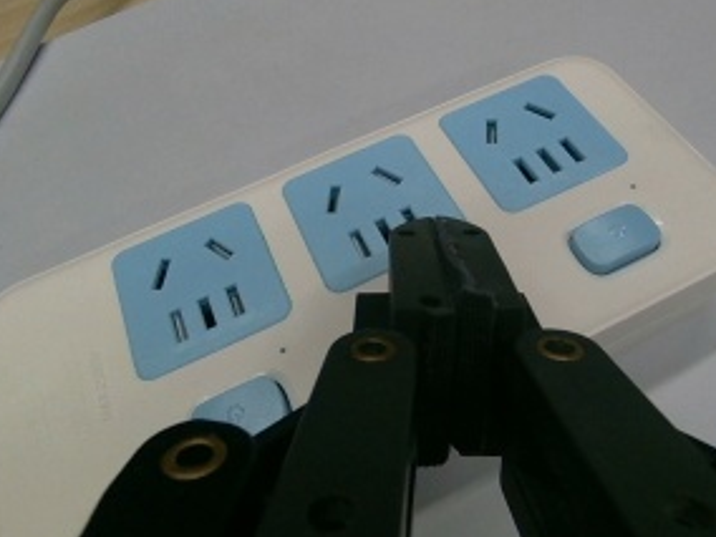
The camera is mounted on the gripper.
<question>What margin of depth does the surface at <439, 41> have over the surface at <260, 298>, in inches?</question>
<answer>3.0 in</answer>
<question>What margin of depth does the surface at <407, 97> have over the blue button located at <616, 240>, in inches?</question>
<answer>2.9 in</answer>
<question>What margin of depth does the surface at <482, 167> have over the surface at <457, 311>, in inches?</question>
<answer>1.9 in</answer>
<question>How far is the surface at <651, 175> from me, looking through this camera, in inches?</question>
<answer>4.6 in</answer>
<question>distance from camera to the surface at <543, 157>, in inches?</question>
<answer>4.9 in</answer>
